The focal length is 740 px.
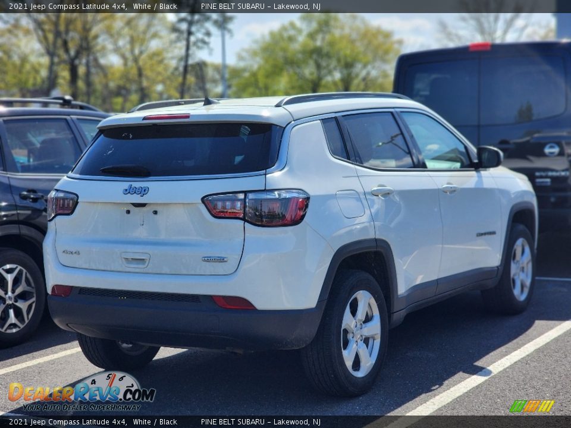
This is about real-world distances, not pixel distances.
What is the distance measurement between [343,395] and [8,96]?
154 ft

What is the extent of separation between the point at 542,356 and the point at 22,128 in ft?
14.9

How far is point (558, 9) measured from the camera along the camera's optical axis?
21.2m

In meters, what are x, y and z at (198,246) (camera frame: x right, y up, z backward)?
(-0.46, -0.17, -3.92)

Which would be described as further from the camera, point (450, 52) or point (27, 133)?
point (450, 52)

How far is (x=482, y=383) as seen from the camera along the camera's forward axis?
15.2 feet

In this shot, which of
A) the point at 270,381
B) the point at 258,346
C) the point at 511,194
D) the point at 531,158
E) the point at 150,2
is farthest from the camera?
the point at 150,2

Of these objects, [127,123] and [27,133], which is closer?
[127,123]

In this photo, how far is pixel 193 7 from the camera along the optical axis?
44.5 metres

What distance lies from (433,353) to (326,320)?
1516 millimetres

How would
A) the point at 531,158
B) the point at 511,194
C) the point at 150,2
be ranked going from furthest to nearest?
the point at 150,2
the point at 531,158
the point at 511,194

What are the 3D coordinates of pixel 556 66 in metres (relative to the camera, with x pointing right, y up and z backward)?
(2.92, 1.59, -8.00)

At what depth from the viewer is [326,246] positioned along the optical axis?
402cm

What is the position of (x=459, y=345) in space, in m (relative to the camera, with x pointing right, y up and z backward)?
(1.30, -0.99, -5.55)

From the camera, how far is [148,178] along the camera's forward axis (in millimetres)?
4117

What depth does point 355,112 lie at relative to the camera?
485 cm

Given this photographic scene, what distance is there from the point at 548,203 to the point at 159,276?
5.41 metres

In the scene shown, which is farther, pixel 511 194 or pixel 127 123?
pixel 511 194

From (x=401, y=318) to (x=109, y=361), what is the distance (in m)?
1.92

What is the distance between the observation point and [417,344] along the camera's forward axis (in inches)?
221

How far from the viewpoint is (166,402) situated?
441 centimetres

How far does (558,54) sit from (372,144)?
13.6 ft

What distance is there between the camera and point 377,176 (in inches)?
184
